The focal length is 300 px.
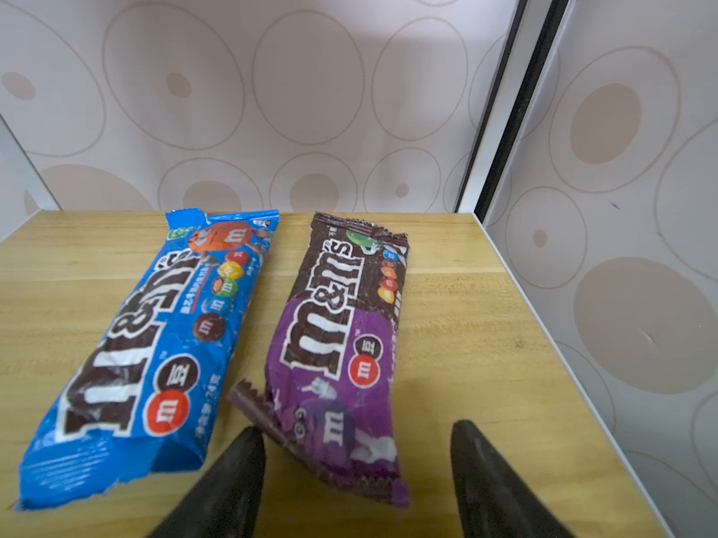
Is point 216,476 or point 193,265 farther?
point 193,265

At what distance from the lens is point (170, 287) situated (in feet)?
0.406

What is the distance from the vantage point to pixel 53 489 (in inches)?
3.50

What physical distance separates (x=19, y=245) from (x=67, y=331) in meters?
0.081

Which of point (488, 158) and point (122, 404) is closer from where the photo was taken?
point (122, 404)

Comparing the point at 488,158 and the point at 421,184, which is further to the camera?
the point at 421,184

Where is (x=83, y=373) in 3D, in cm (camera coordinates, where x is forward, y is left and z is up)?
(10.2, 9.3, -3.3)

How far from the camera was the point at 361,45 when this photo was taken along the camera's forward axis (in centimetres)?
27.1

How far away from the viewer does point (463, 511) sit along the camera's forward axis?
0.265 feet

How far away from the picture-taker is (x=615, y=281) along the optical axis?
0.858ft

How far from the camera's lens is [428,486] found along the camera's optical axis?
101mm

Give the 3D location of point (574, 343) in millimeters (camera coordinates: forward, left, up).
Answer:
(307, -219, -71)

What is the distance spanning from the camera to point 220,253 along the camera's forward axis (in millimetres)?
143

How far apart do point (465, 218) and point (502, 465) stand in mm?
170

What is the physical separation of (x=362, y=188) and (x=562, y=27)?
236 mm

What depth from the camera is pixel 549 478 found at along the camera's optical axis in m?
0.104

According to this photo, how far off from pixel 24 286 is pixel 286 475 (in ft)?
0.522

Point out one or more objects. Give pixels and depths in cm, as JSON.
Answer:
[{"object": "blue candy packet", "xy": [147, 354], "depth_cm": 10.4}, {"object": "dark purple crinkly candy packet", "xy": [338, 335], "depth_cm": 11.5}]
